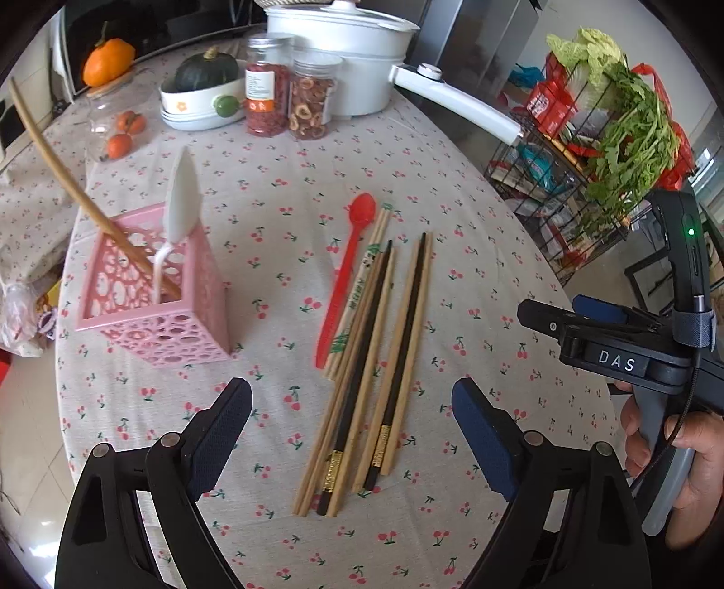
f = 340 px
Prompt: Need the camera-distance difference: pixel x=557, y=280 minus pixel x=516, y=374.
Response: About 2.9 inches

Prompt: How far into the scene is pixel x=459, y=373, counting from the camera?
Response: About 9.0 inches

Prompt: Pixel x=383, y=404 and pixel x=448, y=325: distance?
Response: About 3.8 inches

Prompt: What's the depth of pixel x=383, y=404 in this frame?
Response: About 8.0 inches

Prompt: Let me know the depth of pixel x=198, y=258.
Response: About 5.2 inches

